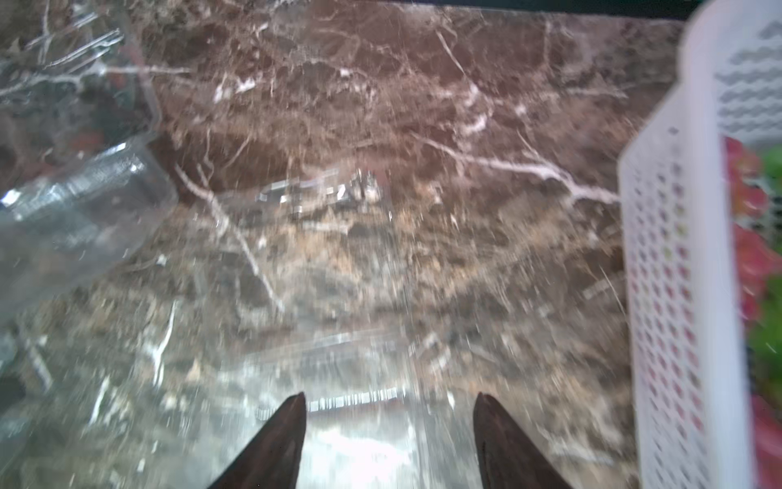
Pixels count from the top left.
The white basket located at (690, 379) is at a depth of 16 cm.
Relative to the gripper, the white basket located at (690, 379) is on the right.
